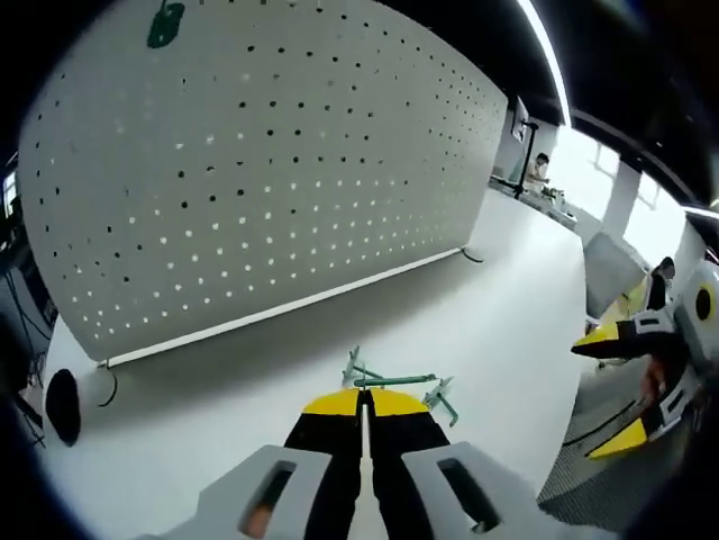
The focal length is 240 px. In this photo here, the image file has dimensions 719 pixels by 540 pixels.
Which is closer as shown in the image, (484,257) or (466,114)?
(466,114)

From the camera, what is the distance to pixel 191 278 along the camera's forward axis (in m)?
0.186

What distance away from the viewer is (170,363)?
0.185m

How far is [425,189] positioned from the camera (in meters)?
0.322

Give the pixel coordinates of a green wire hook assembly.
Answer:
[393,380]

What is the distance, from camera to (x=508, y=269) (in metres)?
0.479

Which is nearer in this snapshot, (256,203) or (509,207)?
(256,203)

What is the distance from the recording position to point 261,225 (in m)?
0.208

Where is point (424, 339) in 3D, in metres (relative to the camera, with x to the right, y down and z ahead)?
(0.077, 0.077, 0.282)

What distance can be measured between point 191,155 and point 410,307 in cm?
31.3

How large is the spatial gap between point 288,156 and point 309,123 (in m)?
0.037

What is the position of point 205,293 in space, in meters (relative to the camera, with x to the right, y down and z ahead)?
(-0.158, 0.016, 0.203)

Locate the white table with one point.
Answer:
(507, 303)

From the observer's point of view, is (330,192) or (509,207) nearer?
(330,192)

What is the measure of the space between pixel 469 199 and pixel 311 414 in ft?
1.489

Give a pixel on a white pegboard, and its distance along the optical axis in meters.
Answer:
(270, 169), 0.182 meters

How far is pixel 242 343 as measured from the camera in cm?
23.4

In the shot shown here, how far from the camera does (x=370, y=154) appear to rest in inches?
9.24

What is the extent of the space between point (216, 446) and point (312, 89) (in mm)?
320

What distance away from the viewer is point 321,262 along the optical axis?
282mm
